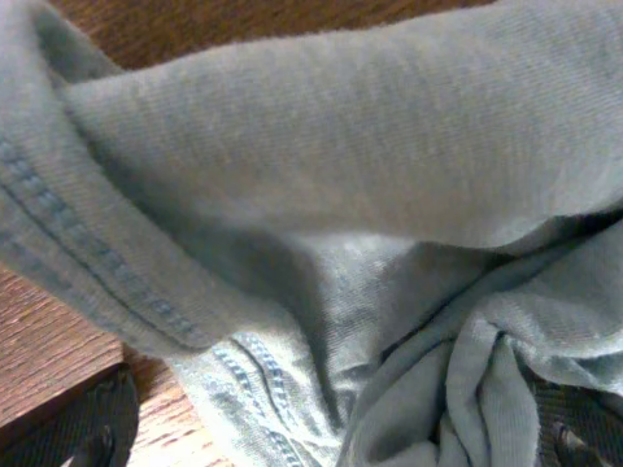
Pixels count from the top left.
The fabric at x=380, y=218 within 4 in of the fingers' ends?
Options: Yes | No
Yes
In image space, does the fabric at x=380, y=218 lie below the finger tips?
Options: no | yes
no
